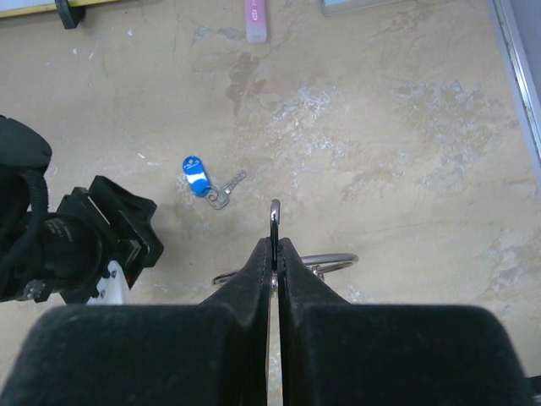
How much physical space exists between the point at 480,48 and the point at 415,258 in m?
0.246

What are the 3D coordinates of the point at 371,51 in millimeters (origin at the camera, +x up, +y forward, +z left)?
(178, 375, -109)

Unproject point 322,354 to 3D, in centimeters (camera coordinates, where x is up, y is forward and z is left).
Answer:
(-1.4, 3.1, -0.4)

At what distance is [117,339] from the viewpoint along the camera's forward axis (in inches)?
1.25

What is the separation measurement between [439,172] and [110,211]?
0.331 meters

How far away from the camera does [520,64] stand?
0.367 m

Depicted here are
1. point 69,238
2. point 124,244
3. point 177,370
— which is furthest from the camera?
point 124,244

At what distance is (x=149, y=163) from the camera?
38.4 cm

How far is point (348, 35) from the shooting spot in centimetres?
37.8

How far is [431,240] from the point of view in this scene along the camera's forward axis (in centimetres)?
35.9

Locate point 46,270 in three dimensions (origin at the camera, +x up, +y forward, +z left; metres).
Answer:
(-0.042, 0.220, 0.154)

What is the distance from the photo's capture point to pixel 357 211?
366mm

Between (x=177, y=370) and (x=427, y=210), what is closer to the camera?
(x=177, y=370)

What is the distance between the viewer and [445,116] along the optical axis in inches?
14.39

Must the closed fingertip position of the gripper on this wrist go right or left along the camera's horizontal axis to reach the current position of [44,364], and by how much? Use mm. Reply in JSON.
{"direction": "left", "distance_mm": 20}

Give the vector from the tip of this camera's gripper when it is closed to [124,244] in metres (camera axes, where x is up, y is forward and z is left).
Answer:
(-0.012, 0.105, 0.116)

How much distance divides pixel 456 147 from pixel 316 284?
34.4cm

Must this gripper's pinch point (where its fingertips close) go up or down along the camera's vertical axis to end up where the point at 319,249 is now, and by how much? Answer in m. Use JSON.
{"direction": "down", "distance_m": 0.031}

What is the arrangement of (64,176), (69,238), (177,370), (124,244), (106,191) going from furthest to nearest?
(64,176), (106,191), (124,244), (69,238), (177,370)

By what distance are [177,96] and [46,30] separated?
0.189m

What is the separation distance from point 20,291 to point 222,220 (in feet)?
0.648

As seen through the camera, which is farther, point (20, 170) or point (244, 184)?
point (244, 184)

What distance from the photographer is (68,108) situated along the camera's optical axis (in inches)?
15.56

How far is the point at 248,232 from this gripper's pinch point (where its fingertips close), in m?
0.225

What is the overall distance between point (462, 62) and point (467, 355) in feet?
1.397

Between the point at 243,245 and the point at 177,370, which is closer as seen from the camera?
the point at 177,370

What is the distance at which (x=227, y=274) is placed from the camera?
1.212 ft
